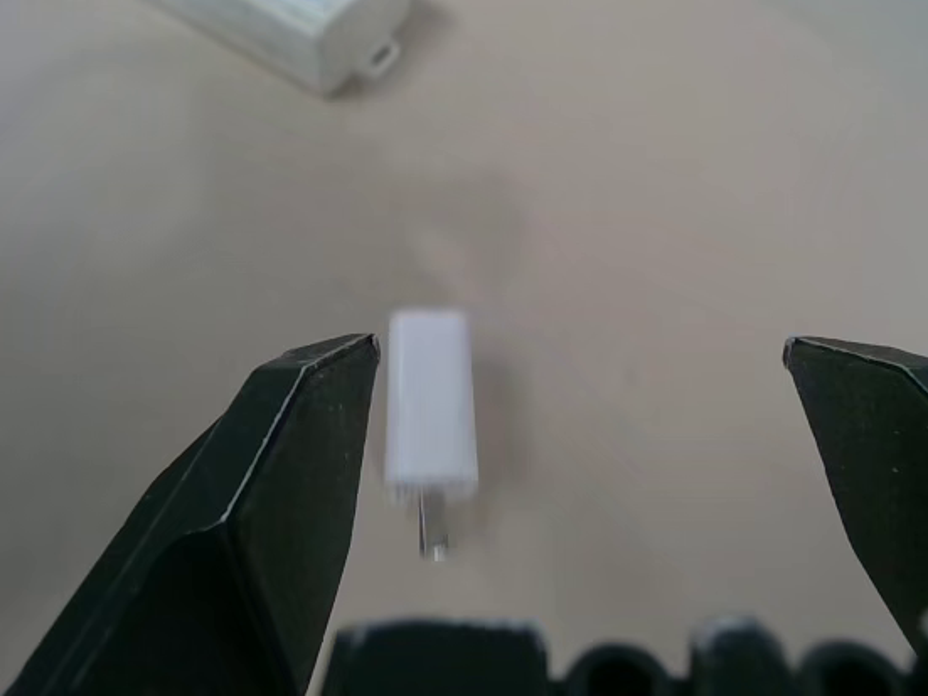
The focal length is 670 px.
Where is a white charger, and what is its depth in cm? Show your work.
Position in the image: (432, 464)
Opposite edges: (388, 434), (474, 434)
Span in the image = 474 - 388 = 86 px
True span ~ 2.1 cm
Distance from the camera = focal length * true span / span in the image = 670 * 2.1 / 86 = 16.4 cm
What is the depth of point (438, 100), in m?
0.256
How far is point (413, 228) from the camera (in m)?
0.229
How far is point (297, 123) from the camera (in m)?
0.238
